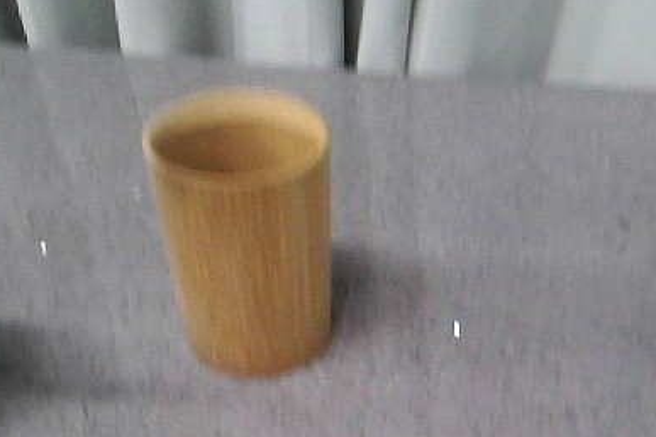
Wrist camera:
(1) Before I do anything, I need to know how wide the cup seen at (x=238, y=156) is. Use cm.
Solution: 7.6 cm
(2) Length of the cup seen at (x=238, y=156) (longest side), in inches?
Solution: 5.6 in
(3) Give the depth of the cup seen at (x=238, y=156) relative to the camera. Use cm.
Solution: 41.2 cm
